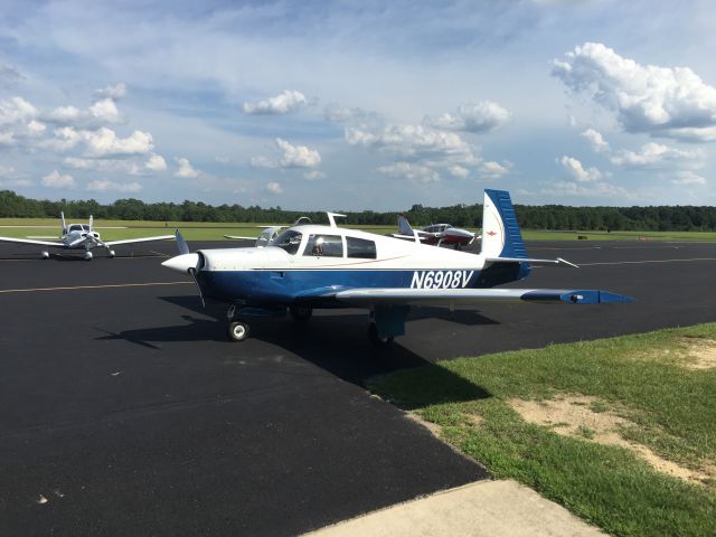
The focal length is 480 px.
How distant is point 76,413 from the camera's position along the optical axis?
5770mm

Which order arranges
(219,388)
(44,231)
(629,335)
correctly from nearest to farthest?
(219,388) < (629,335) < (44,231)

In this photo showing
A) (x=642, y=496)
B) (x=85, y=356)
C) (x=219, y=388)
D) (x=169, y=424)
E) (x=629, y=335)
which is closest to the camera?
(x=642, y=496)

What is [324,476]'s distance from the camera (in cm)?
436

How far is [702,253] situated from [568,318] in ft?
114

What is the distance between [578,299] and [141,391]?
19.0 feet

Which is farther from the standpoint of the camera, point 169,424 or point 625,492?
point 169,424

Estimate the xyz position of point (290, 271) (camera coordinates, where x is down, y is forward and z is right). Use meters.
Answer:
(0.05, 8.84, -1.25)

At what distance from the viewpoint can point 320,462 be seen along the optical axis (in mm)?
4613

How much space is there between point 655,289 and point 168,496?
18758 millimetres

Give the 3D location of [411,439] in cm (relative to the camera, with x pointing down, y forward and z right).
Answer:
(183, 514, 57)

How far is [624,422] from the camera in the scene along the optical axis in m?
5.65

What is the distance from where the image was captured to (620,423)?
5.61 m

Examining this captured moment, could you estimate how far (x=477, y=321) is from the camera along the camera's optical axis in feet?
38.1

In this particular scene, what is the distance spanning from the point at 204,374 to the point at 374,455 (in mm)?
3583

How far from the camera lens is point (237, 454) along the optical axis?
15.7ft

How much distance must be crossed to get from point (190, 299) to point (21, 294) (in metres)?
4.97

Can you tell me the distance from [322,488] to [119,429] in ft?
8.70

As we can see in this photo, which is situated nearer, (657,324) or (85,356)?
(85,356)

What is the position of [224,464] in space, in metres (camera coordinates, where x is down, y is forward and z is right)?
(1.87, 4.56, -1.27)

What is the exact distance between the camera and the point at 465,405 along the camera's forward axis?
6070mm

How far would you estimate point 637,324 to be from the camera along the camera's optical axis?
37.9 ft

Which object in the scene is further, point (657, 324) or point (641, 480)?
point (657, 324)
